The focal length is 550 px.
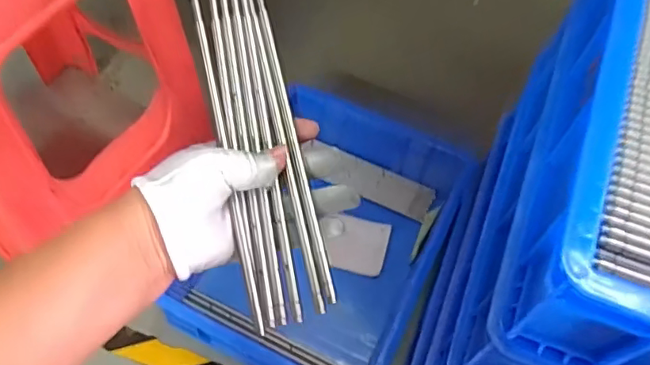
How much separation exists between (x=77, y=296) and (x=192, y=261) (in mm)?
74

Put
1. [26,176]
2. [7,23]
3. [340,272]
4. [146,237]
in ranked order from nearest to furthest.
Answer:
[146,237] → [7,23] → [26,176] → [340,272]

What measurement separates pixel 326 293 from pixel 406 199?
1.753 ft

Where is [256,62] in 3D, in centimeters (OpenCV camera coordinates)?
(-5.1, -8.7, 40.8)

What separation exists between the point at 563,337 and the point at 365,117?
0.520 metres

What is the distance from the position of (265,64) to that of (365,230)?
473 millimetres

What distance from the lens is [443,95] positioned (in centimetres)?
130.0

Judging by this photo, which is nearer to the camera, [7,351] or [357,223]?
[7,351]

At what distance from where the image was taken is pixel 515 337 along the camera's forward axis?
349 millimetres

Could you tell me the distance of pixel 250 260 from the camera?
0.377m

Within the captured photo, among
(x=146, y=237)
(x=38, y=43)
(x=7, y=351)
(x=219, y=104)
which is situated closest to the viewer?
(x=7, y=351)

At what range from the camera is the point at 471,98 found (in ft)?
4.119

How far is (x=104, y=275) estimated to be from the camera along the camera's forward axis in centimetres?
31.3

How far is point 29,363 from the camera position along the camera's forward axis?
0.274 m

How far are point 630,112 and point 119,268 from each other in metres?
0.348

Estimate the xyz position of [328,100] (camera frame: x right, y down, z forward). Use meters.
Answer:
(0.004, -0.119, 0.835)

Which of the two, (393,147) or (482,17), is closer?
(393,147)

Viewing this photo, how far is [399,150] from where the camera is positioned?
0.852 m

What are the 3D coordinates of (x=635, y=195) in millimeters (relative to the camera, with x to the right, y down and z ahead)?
(189, 9, 356)

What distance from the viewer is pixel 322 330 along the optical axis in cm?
76.8

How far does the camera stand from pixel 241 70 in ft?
1.325

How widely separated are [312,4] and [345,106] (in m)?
0.715

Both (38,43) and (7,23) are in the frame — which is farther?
(38,43)
